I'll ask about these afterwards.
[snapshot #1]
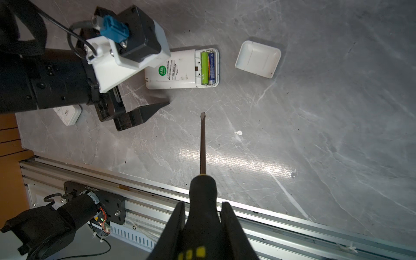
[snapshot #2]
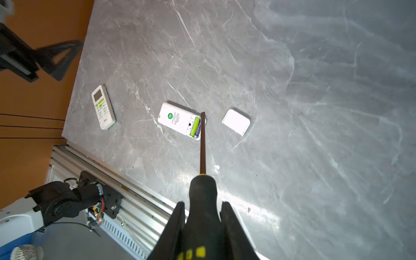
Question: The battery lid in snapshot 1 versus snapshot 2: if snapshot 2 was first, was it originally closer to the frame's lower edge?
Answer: yes

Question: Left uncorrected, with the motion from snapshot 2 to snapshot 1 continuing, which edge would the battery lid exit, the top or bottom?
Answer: top

